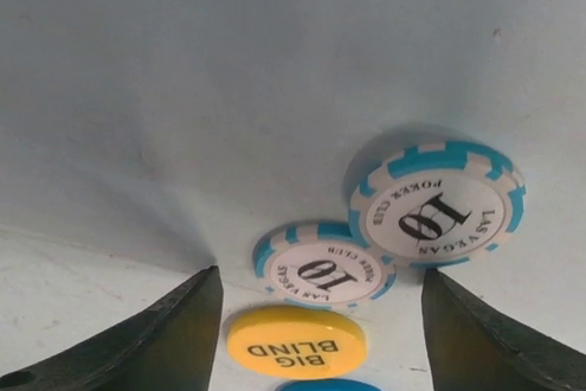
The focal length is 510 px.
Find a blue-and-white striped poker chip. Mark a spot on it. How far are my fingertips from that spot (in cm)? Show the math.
Where the fingertips would meet: at (320, 284), depth ≈ 14.9 cm
Blue-and-white striped poker chip: at (320, 273), depth ≈ 14.6 cm
Ahead = object depth − fingertip depth = 14.6 − 14.9 = -0.3 cm
Right of the fingertips ≈ 0.0 cm
Down from the fingertips ≈ -0.4 cm
Total distance = √(ahead² + right² + down²) = √((-0.3)² + 0.0² + (-0.4)²) = 0.5 cm
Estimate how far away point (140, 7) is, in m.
0.09
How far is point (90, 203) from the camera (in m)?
0.13
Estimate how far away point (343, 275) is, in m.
0.15
